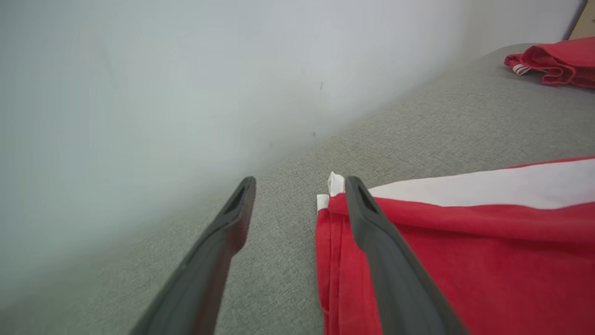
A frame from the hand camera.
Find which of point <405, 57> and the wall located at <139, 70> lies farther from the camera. point <405, 57>
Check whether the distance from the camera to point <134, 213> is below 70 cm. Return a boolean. True
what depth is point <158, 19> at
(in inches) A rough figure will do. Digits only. 9
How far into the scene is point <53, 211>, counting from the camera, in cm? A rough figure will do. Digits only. 24
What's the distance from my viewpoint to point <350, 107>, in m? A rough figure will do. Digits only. 0.43
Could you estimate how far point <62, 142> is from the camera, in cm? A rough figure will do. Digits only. 22
